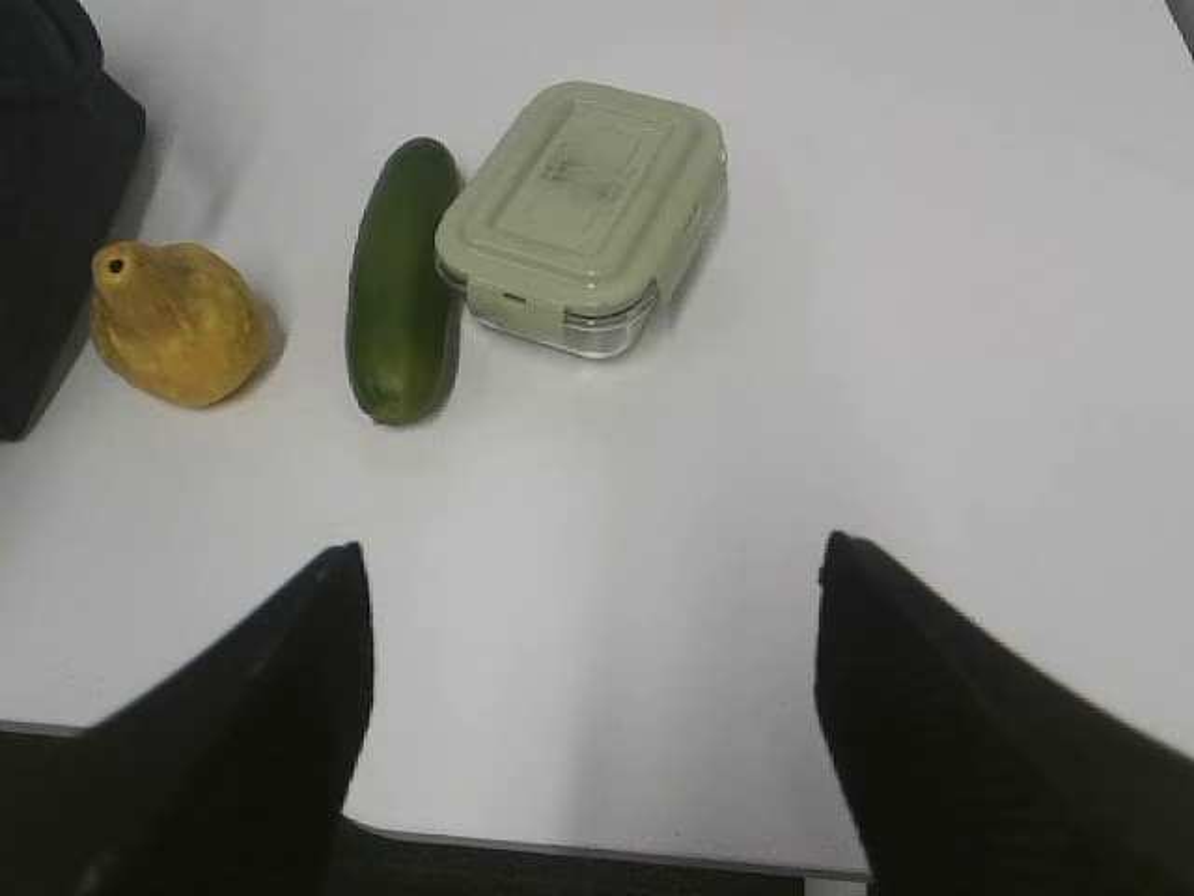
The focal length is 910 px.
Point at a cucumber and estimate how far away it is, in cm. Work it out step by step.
Location: (403, 312)
Endpoints: (351, 281), (441, 281)
Size in the image = 441 − 351 = 90 px
Physical size ≈ 4.1 cm
Distance from the camera = focal length × physical size ÷ size in the image = 910 × 4.1 ÷ 90 = 41.5 cm
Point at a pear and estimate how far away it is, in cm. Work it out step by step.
Location: (180, 327)
Endpoints: (180, 245), (180, 404)
Size in the image = 404 − 245 = 159 px
Physical size ≈ 6.9 cm
Distance from the camera = focal length × physical size ÷ size in the image = 910 × 6.9 ÷ 159 = 39.5 cm
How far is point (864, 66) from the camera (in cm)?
56.4
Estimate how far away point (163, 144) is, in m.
0.529
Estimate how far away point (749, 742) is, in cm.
34.1
